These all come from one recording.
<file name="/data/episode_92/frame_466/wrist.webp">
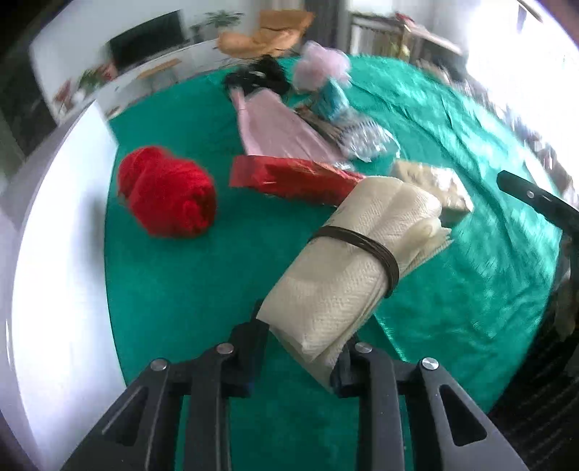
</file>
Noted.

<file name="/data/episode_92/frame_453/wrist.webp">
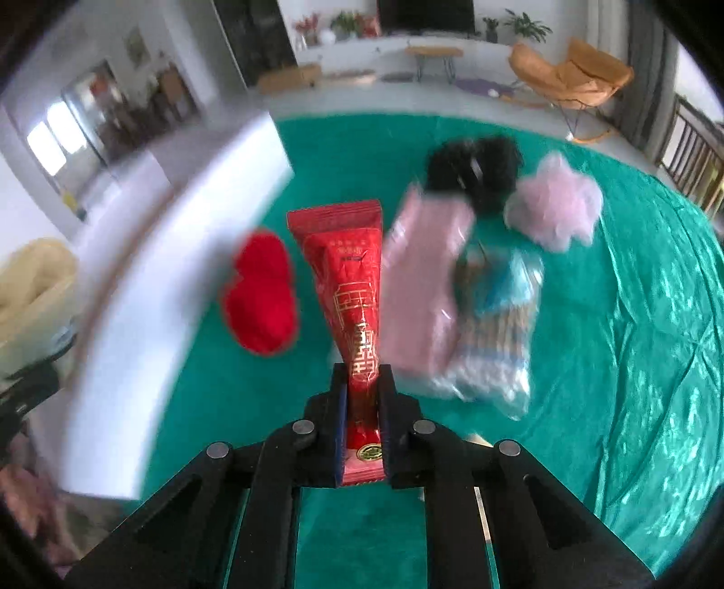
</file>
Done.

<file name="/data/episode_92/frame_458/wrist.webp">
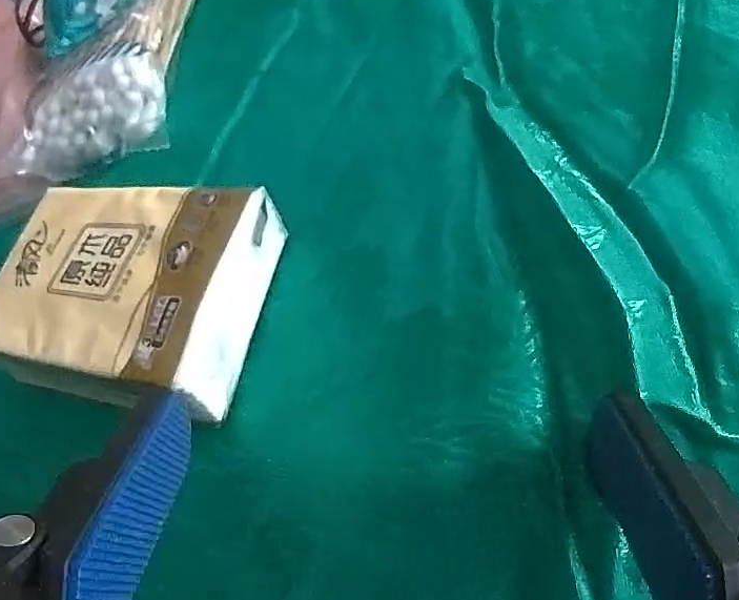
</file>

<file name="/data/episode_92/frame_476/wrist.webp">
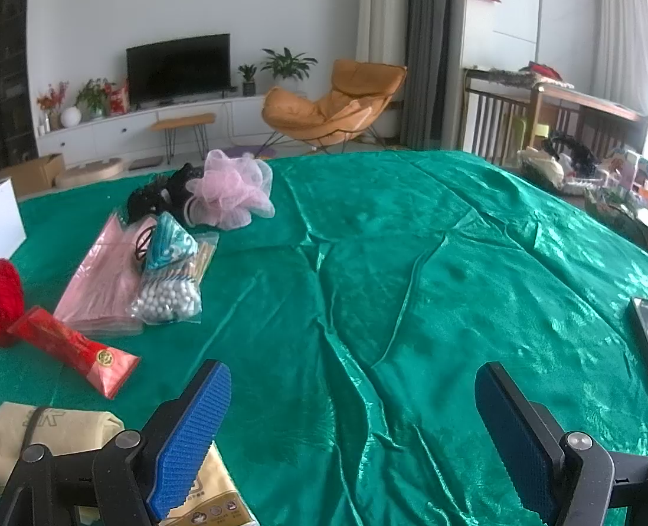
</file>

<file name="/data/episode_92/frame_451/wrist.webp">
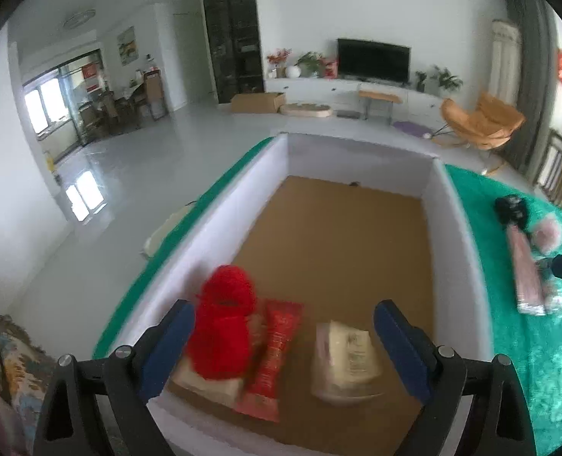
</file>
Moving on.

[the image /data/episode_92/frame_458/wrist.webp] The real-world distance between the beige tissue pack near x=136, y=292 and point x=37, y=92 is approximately 0.127 metres.
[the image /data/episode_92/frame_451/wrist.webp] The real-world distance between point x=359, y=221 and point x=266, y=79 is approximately 2.985 metres.
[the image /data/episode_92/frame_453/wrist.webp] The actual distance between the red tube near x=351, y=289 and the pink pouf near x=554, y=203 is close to 0.201 metres.
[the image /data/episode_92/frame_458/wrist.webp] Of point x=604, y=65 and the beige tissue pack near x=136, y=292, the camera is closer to the beige tissue pack near x=136, y=292.
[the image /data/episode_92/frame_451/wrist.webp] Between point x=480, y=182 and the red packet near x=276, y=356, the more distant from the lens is point x=480, y=182.
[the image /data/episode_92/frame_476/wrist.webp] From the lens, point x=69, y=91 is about 2.288 metres away.
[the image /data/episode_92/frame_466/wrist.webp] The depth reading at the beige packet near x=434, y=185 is 0.145 metres.
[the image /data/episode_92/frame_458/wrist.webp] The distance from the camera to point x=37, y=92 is 0.214 metres.
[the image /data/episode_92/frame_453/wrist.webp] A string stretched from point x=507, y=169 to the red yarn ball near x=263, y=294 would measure 0.272 metres.
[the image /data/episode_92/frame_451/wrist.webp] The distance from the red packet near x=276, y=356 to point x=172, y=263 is 0.148 metres.
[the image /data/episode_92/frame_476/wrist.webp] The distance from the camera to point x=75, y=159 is 2.473 metres.
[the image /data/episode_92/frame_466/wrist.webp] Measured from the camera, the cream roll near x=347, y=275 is 0.084 metres away.
